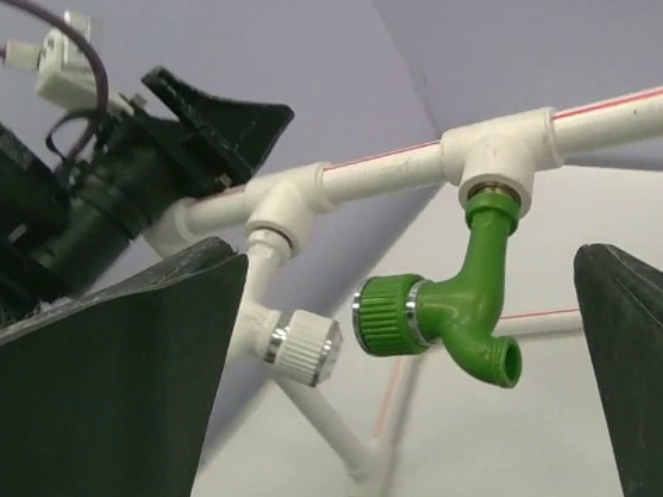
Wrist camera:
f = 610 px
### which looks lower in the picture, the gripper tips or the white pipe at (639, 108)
The gripper tips.

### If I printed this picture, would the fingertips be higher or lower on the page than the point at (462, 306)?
Higher.

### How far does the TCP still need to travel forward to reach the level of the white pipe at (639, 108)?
Approximately 12.9cm.

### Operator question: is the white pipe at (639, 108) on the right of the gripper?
Yes.

